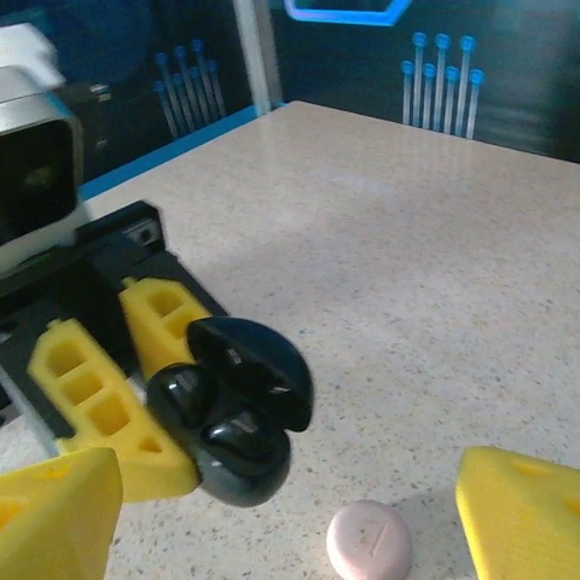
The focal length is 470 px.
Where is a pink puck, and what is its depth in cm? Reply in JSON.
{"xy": [370, 544], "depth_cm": 26.9}
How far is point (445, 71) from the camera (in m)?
0.66
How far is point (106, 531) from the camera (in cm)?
8.7
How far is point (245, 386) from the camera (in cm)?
13.8
